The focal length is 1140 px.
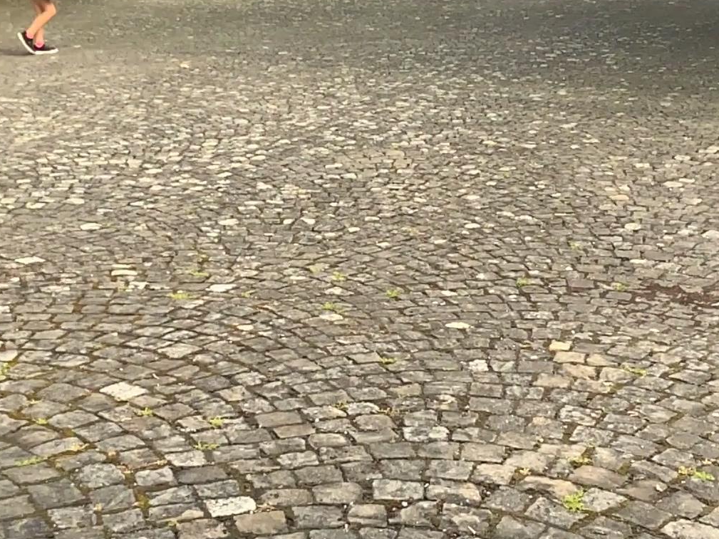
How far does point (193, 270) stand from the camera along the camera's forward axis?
4274mm

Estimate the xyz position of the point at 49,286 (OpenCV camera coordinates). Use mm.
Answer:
(-1086, 59, 4039)

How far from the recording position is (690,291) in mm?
4092

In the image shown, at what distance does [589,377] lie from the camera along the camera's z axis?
125 inches

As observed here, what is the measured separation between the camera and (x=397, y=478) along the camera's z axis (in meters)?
2.48

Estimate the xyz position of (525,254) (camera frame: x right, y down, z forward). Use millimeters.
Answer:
(668, -61, 4561)

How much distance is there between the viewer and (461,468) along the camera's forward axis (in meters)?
2.54

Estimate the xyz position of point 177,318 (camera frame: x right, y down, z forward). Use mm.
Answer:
(-584, 157, 3691)

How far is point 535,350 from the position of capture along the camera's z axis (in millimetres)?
3406

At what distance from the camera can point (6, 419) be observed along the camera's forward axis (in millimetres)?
2801

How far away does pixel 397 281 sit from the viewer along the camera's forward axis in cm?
417

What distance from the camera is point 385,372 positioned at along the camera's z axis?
320 centimetres
